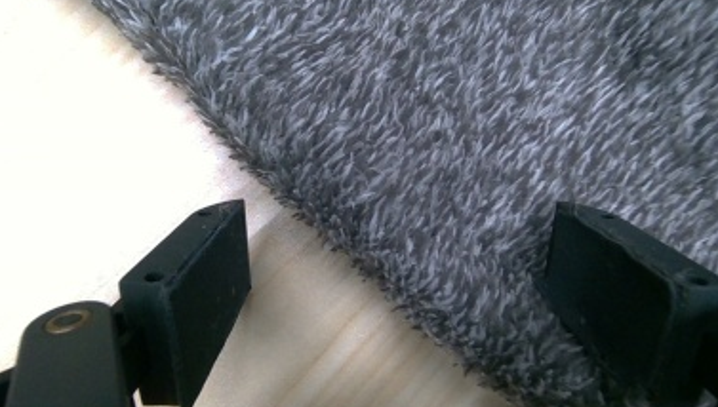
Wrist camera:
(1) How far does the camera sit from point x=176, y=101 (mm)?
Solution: Depth: 115 mm.
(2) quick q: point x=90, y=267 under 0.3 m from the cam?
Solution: Yes
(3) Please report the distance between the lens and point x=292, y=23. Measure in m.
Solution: Its depth is about 0.101 m.
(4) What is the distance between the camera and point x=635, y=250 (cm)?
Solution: Maybe 6.7 cm.
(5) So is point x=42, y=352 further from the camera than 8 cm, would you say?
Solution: No
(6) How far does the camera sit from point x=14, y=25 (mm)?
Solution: About 119 mm from the camera.
